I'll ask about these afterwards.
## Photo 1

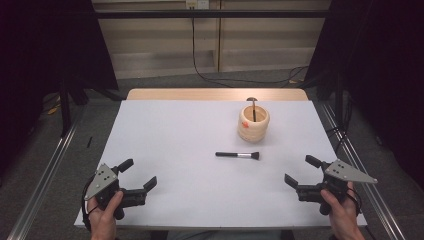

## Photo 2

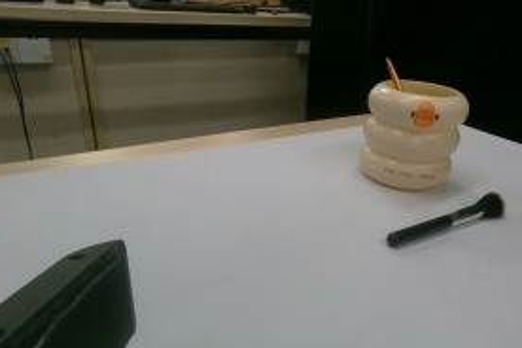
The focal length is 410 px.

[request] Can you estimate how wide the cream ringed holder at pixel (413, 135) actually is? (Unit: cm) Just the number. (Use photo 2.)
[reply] 9.5
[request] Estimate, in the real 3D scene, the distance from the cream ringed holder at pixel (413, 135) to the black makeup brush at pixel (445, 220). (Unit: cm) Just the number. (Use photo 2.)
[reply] 9.6
